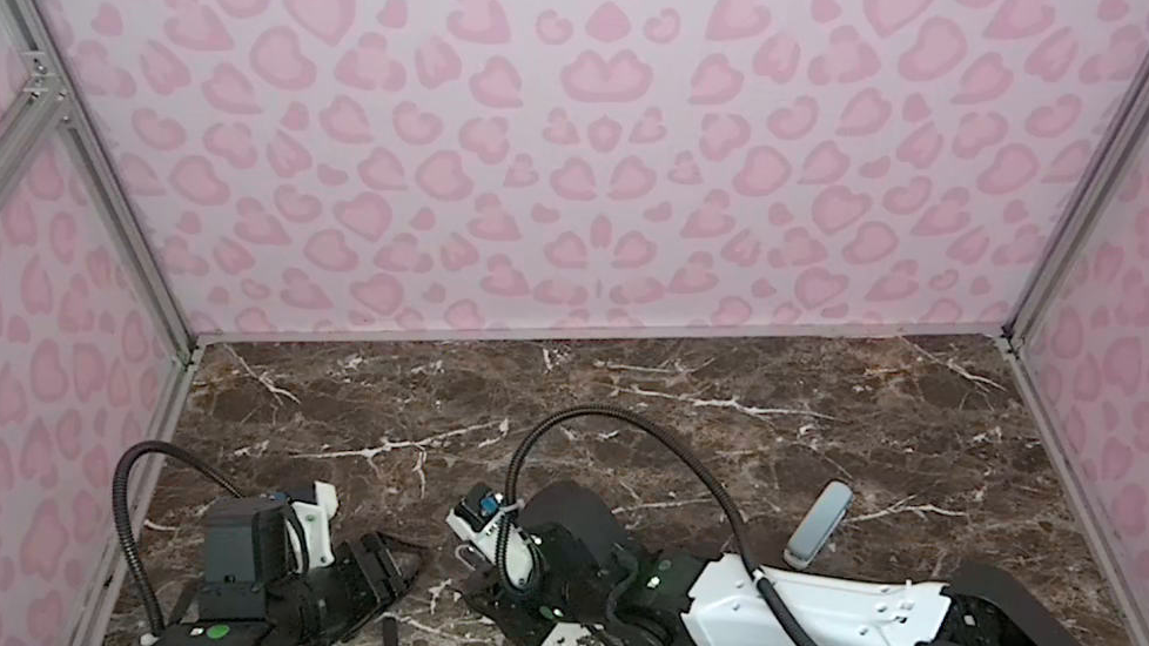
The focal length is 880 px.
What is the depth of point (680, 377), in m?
1.18
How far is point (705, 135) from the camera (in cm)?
104.2
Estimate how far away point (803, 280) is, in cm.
120.8
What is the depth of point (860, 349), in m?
1.21
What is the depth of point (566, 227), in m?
1.13
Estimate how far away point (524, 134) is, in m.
1.04
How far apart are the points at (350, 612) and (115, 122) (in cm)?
65.8
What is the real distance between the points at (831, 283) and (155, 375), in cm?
94.5
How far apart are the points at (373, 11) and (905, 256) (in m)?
0.74
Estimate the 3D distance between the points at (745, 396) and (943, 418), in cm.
25.3
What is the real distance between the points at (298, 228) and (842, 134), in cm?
68.1
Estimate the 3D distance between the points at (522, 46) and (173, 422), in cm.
66.5
